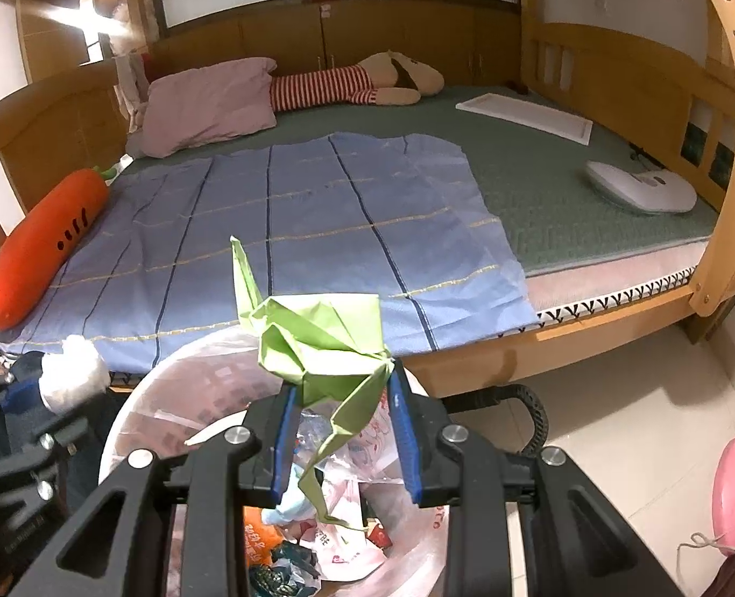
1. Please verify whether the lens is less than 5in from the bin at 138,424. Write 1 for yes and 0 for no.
0
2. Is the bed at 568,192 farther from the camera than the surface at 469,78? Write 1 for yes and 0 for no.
0
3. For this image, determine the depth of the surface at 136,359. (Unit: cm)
34.7
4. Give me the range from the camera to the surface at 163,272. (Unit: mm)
466
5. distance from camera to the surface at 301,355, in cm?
11.1
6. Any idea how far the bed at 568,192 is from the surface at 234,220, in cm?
68.0
